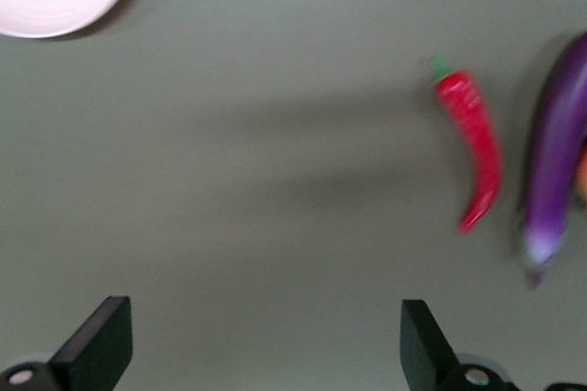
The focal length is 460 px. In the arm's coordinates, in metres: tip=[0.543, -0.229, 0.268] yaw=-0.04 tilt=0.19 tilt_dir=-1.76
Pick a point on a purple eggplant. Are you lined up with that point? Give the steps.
Purple eggplant: at (574, 85)
Spot straight below the gripper: (293, 121)
Gap right in the picture ~ 0.236 m
Gap up in the picture ~ 0.036 m
Picture right, in the arm's axes = (cos(yaw), sin(yaw)) = (cos(-0.04), sin(-0.04)) = (0.999, -0.040)
Picture up, in the arm's axes = (-sin(yaw), cos(yaw)) = (0.040, 0.999)
Move = gap right * picture right + gap up * picture up = 0.236 * (0.999, -0.040) + 0.036 * (0.040, 0.999) = (0.237, 0.027) m
New position = tip + move = (0.543, -0.229) + (0.237, 0.027) = (0.780, -0.202) m
Length of the move = sqrt(0.237**2 + 0.027**2) = 0.239 m
Lined up (within 0.02 m)? 0.239 >= 0.02, so no
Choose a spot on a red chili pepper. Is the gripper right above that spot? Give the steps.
Red chili pepper: at (456, 89)
Spot straight below the gripper: (293, 121)
Gap right in the picture ~ 0.142 m
Gap up in the picture ~ 0.032 m
Picture right, in the arm's axes = (cos(yaw), sin(yaw)) = (cos(-0.04), sin(-0.04)) = (0.999, -0.040)
Picture up, in the arm's axes = (-sin(yaw), cos(yaw)) = (0.040, 0.999)
Move = gap right * picture right + gap up * picture up = 0.142 * (0.999, -0.040) + 0.032 * (0.040, 0.999) = (0.143, 0.026) m
New position = tip + move = (0.543, -0.229) + (0.143, 0.026) = (0.686, -0.203) m
Length of the move = sqrt(0.143**2 + 0.026**2) = 0.145 m
Lined up (within 0.02 m)? 0.145 >= 0.02, so no
